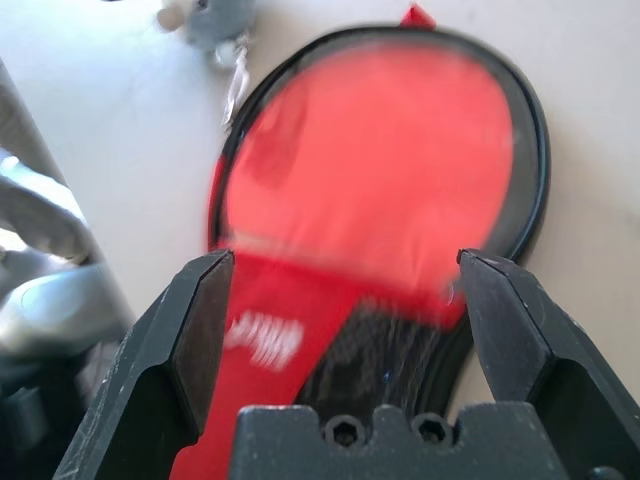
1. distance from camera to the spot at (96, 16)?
About 372 millimetres
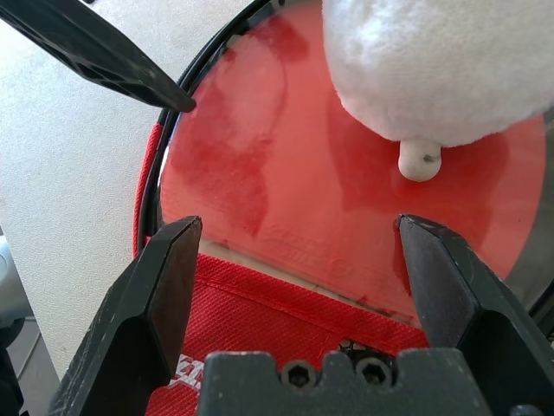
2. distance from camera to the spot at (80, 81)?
About 203 millimetres
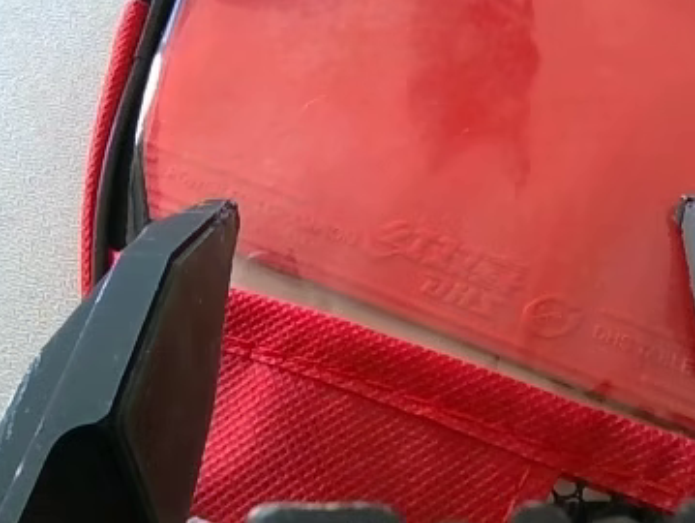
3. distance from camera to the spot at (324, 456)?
About 122 millimetres
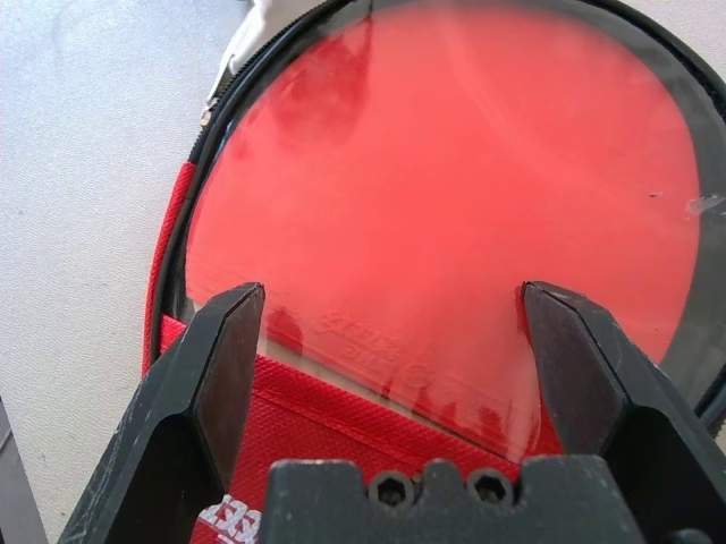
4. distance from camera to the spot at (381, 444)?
About 115 millimetres
